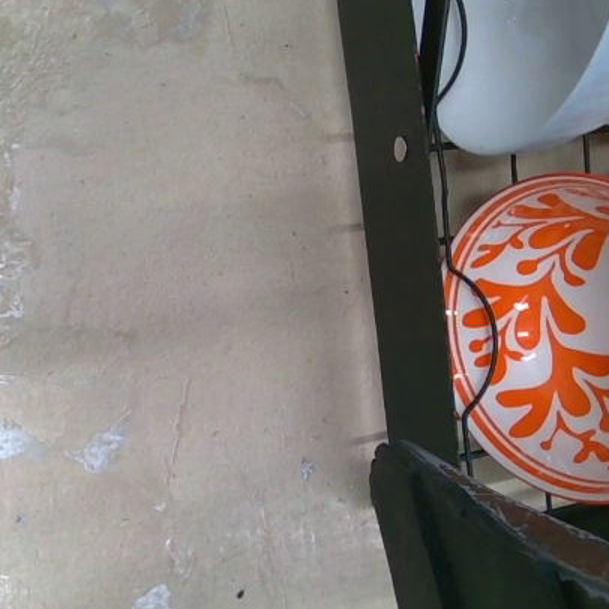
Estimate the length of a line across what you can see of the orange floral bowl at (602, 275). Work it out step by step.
Actual size ≈ 10.8 cm
Edges: (599, 177), (599, 503)
Apparent size = 503 - 177 = 326 px
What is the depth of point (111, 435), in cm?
25.9
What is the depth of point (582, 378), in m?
0.260
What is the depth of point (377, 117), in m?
0.229
